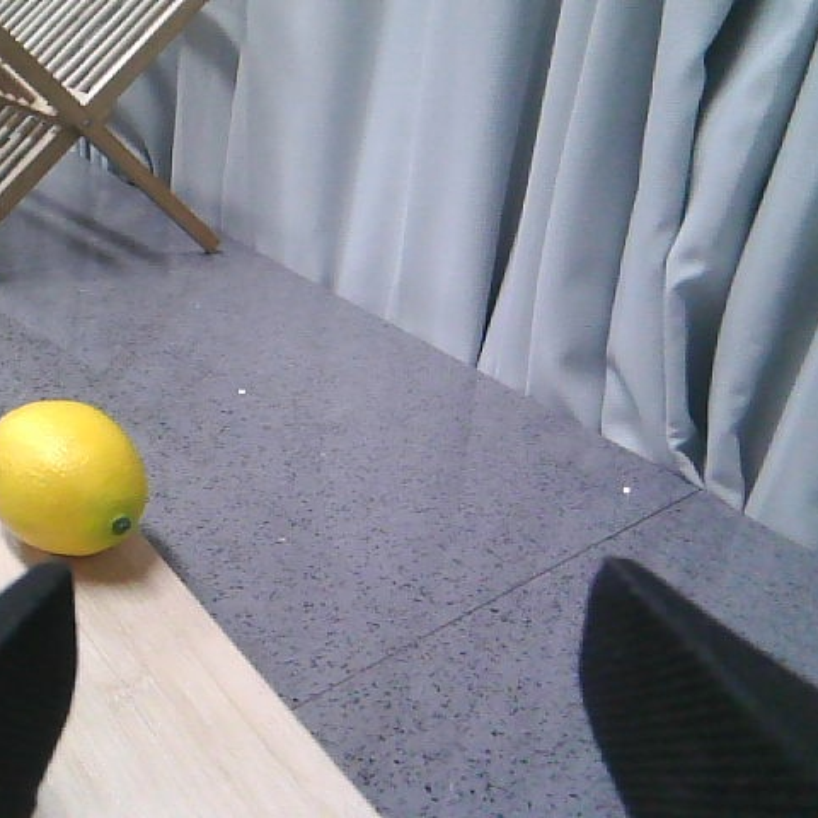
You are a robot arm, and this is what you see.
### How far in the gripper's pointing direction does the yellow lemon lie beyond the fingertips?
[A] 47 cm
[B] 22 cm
B

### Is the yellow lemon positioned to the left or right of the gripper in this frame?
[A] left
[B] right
A

